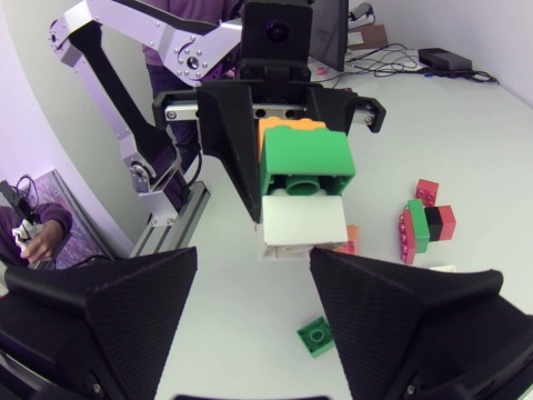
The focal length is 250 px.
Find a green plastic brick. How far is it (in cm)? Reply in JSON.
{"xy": [305, 157], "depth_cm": 8.3}
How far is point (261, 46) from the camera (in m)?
0.150
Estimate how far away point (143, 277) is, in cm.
6.8
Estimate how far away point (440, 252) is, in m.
0.241
